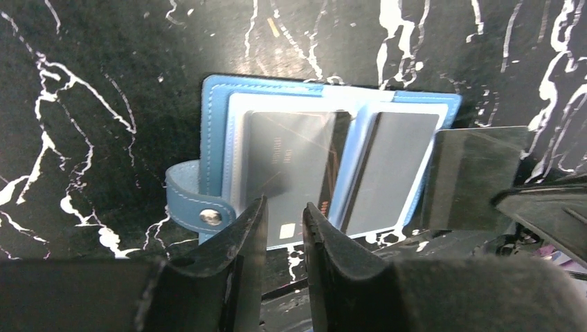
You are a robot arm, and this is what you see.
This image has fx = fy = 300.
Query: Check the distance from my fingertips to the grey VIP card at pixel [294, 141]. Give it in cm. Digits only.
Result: 3.2
